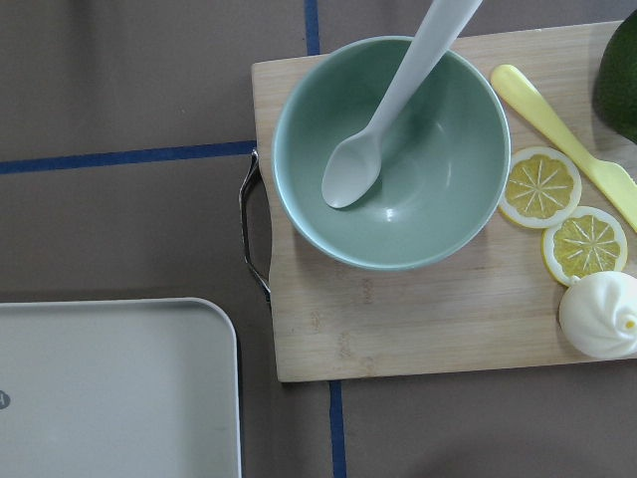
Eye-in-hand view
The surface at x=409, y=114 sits 305 mm from the camera.
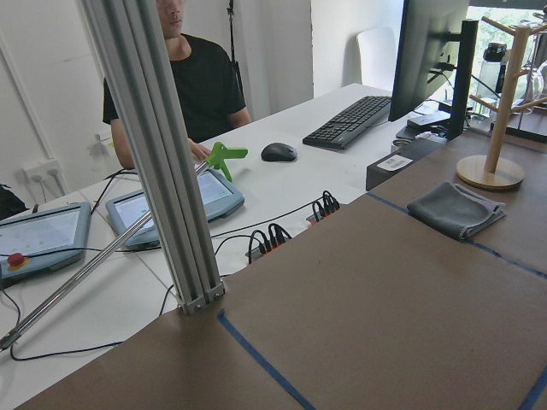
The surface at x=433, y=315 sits 527 mm from the camera.
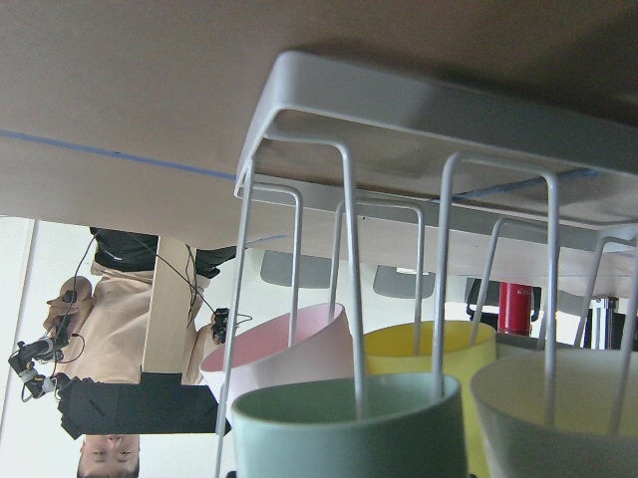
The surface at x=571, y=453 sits 135 mm from the camera.
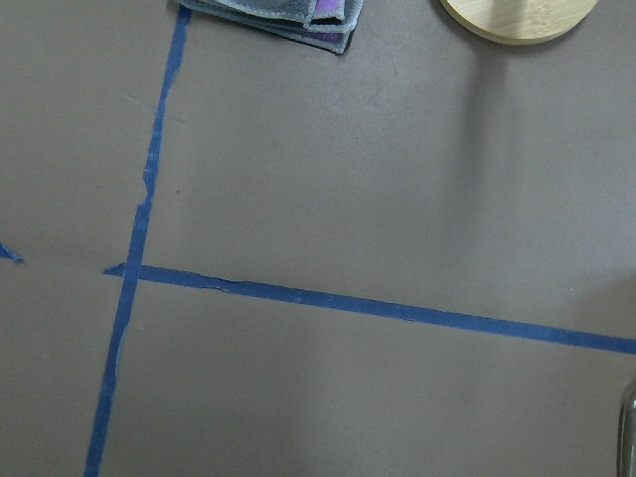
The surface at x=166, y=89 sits 321 mm from the camera.
